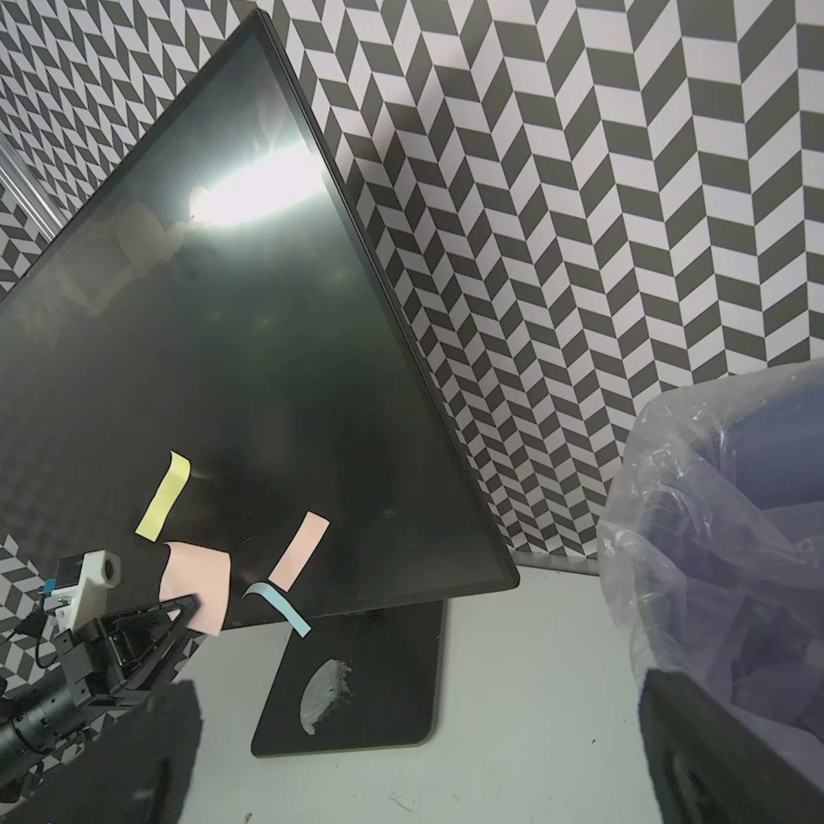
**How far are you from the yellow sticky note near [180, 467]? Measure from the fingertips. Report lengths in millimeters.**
About 340 mm.

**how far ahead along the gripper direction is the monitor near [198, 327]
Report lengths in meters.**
The monitor near [198, 327] is 0.253 m ahead.

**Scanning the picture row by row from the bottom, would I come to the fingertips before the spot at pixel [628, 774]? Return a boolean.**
False.

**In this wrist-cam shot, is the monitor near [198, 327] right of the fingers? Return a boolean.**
false

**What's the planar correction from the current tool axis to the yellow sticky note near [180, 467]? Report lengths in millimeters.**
You'd move 174 mm left and 113 mm down.

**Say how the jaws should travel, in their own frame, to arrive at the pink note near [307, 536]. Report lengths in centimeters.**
Move 6.2 cm left, 14.9 cm down and 23.2 cm forward.

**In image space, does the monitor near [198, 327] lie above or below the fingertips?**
The monitor near [198, 327] appears above the fingertips in the camera image.

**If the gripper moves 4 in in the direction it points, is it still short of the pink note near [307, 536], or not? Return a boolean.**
true

